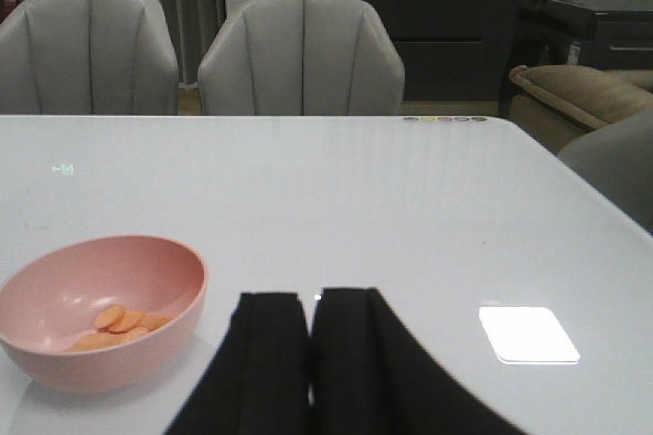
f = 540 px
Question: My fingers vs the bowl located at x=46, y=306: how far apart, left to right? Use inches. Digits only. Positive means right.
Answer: -7.1

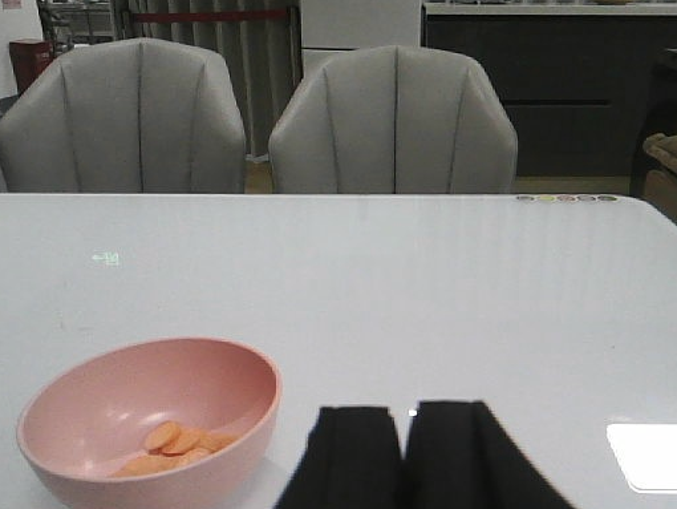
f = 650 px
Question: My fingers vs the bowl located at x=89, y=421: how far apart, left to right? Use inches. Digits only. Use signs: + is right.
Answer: -7.1

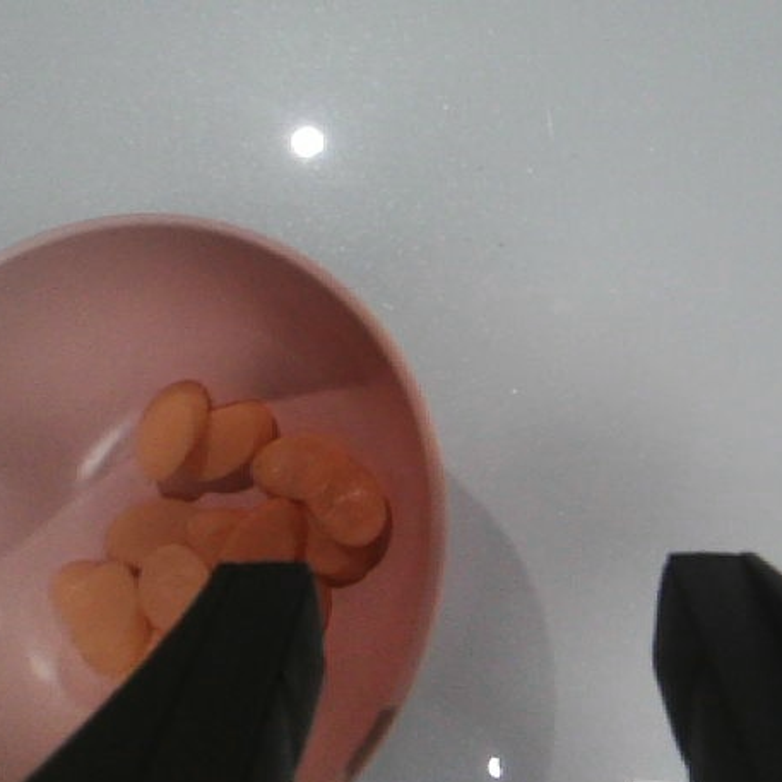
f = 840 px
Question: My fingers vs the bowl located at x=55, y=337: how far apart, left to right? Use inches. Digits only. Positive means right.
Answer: -4.0

